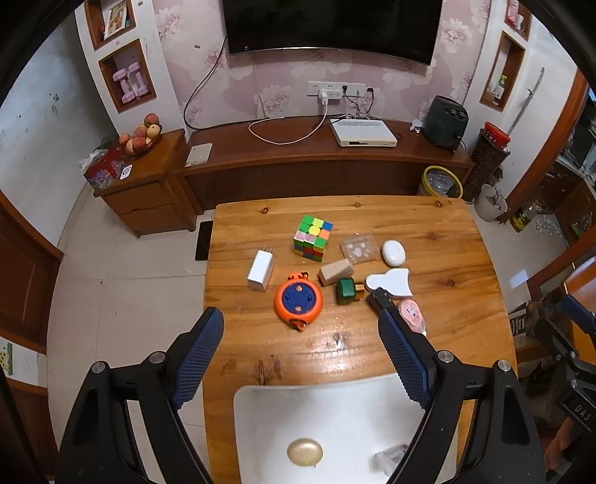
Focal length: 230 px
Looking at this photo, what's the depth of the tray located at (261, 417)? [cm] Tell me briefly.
Estimated at 28.4 centimetres.

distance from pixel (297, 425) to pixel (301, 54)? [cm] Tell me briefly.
It comes to 138.7 centimetres.

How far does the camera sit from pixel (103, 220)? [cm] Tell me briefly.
Approximately 131.7 centimetres.

